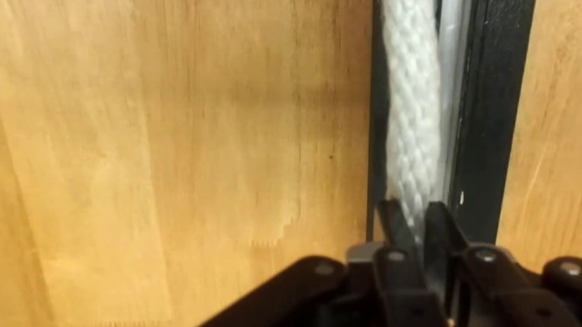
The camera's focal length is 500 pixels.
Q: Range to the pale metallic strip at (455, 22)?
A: 8 inches.
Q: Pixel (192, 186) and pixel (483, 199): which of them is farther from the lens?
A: Pixel (192, 186).
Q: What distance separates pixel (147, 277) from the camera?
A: 13 inches.
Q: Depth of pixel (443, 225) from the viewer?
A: 6 inches.
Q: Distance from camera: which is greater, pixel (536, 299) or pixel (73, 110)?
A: Pixel (73, 110).
